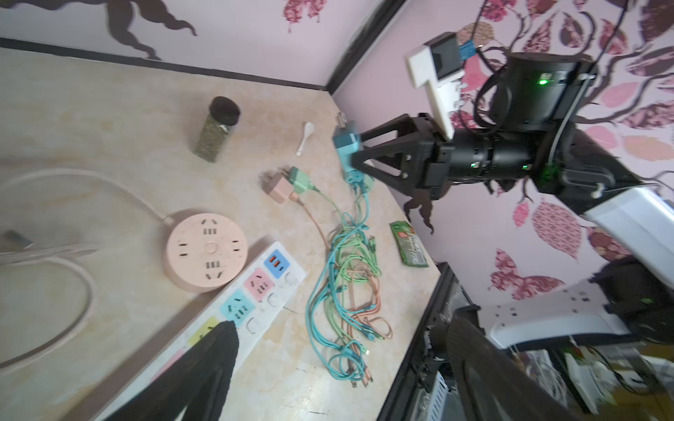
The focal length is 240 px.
Input: Suppose the photo fades out column by column, beginning on the right. Is the spice jar gone before the middle of the picture?
Output: no
Input: Turn the image a quarter turn anticlockwise: which of the white power strip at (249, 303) or the spice jar is then nearer the right-hand edge?
Output: the white power strip
Input: If I poke the spice jar on its left side, will it slide toward the centre of the photo?
Output: yes
